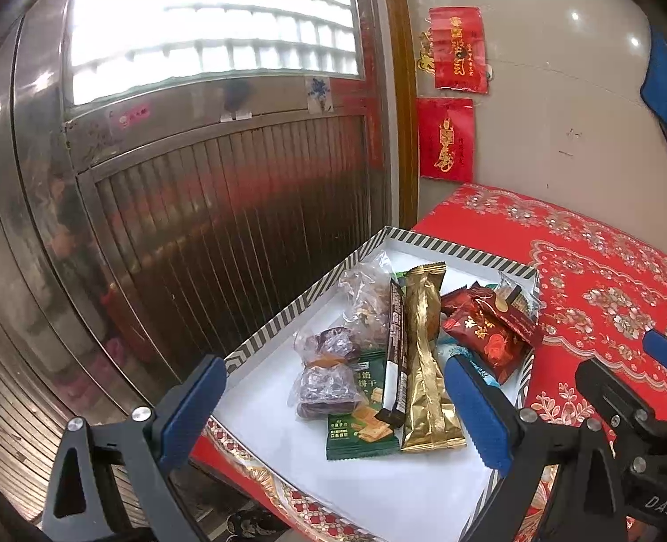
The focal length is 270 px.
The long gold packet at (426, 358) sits 7.6 in from the camera.
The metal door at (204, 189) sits 14.5 in from the camera.
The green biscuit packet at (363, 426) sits 7.0 in from the camera.
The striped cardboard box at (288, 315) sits 10.2 in from the camera.
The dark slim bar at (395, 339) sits 8.7 in from the camera.
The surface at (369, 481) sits 5.8 in from the camera.
